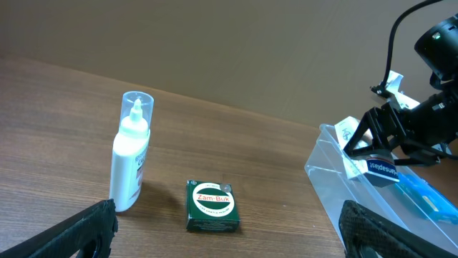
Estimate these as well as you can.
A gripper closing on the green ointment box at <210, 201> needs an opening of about 62 millimetres.
